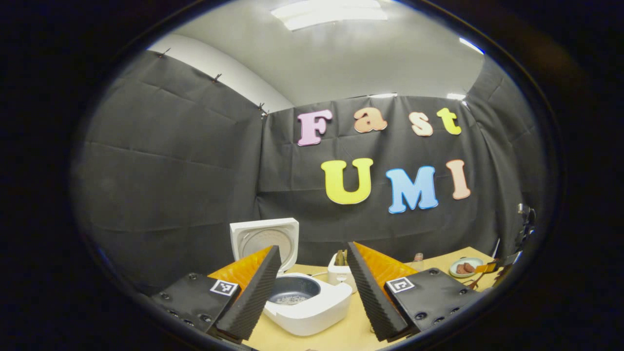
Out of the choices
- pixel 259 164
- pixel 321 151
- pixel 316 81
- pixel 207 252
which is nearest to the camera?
pixel 207 252

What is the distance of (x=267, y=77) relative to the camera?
86.87 inches

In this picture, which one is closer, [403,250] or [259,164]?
[403,250]

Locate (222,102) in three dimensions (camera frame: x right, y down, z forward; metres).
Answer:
(-0.663, -0.636, 0.882)

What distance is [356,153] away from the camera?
3.285ft

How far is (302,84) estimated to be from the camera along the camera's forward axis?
244.5cm

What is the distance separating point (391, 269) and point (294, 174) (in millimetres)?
1059

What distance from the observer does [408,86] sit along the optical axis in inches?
77.34

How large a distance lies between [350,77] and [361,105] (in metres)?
1.712

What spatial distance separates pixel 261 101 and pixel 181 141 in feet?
6.571

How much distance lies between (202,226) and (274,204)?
1.817ft

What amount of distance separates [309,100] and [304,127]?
2.296 metres

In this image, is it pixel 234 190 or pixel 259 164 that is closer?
pixel 234 190

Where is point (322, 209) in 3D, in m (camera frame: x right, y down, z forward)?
(0.072, 0.234, 0.988)

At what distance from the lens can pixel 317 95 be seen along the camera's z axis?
2.798m

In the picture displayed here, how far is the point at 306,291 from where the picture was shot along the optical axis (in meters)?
0.457

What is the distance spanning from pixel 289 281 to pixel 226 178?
0.787 meters

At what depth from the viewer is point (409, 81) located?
1836 mm

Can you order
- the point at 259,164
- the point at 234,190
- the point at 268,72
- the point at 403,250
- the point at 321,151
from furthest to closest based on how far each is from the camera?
the point at 268,72, the point at 259,164, the point at 321,151, the point at 234,190, the point at 403,250

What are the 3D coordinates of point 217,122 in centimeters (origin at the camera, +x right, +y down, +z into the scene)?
(-64.2, -42.9, 86.0)

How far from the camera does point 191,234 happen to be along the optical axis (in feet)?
1.958

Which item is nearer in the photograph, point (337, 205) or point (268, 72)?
point (337, 205)

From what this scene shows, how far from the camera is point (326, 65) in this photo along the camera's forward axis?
1.872 m
